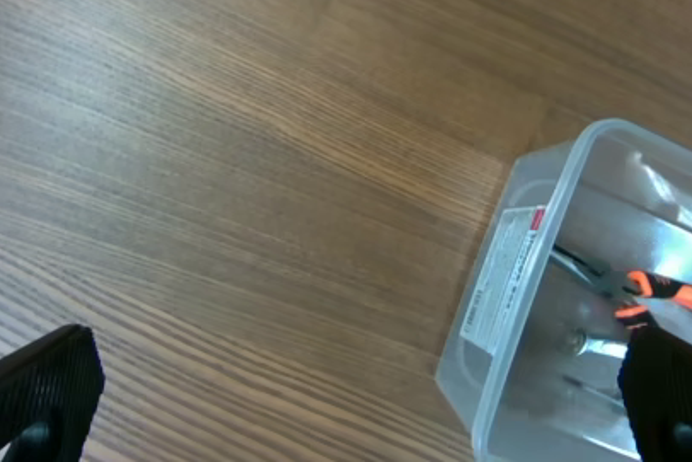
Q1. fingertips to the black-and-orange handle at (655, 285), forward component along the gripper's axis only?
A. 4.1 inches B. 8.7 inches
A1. B

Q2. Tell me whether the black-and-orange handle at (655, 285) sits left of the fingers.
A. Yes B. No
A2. B

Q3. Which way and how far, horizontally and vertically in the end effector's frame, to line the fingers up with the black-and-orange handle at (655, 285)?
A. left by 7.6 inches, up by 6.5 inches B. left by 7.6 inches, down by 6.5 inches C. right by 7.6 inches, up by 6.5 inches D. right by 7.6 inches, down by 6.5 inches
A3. D

